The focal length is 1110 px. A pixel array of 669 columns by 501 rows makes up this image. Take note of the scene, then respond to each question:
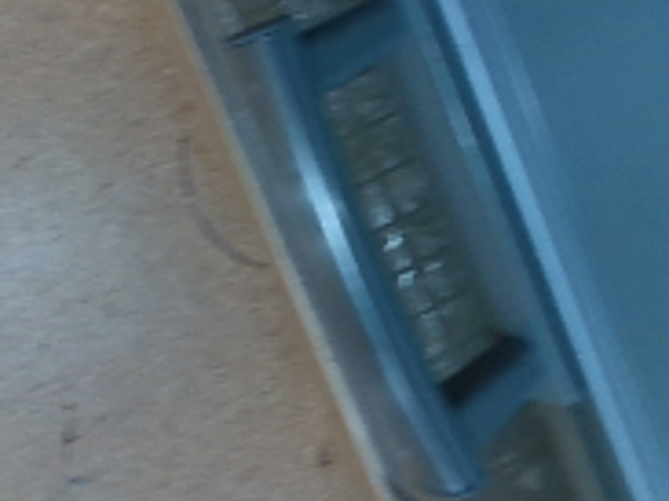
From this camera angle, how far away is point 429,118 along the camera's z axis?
29.6cm

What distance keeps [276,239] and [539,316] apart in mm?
192

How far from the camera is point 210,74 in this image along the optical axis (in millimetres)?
431

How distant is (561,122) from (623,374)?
2.84 inches

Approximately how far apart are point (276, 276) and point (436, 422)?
10.19 inches

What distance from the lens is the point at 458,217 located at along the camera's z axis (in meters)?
0.307

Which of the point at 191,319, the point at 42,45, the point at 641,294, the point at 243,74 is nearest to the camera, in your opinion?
the point at 243,74

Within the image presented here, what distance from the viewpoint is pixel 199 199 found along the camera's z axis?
517mm

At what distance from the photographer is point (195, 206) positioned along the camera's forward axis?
0.517 meters

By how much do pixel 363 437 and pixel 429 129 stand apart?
0.226m

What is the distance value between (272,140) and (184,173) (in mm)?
250

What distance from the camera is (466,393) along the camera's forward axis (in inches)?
11.70

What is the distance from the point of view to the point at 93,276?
51.0 cm

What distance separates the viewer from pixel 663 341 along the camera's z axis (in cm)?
31.2

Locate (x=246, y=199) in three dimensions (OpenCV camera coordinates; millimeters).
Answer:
(-41, -24, 524)

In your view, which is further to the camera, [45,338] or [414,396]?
[45,338]

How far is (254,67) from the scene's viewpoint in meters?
0.259

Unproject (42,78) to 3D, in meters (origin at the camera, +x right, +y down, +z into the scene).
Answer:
(-0.129, -0.076, 0.486)

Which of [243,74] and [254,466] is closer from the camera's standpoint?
[243,74]

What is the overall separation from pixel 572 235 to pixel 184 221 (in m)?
0.255

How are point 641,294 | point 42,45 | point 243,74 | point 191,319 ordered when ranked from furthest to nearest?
point 191,319 → point 42,45 → point 641,294 → point 243,74

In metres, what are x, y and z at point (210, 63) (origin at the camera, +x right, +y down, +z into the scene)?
(-0.048, -0.072, 0.428)

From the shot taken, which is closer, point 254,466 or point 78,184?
point 78,184
